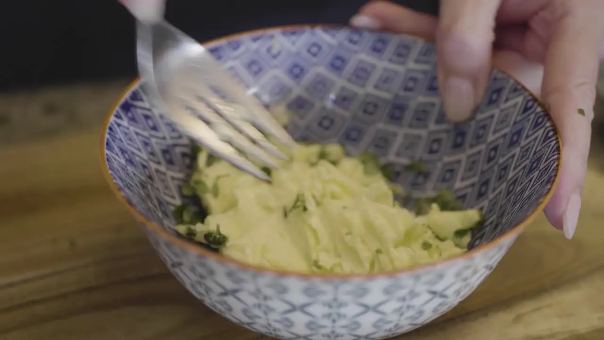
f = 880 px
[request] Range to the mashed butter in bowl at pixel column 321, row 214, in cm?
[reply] 28.0cm
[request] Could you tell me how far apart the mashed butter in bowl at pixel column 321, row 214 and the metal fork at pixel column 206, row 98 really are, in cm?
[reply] 5.6cm
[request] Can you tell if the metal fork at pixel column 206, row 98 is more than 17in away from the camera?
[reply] no
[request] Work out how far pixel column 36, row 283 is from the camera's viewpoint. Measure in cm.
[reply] 29.0cm
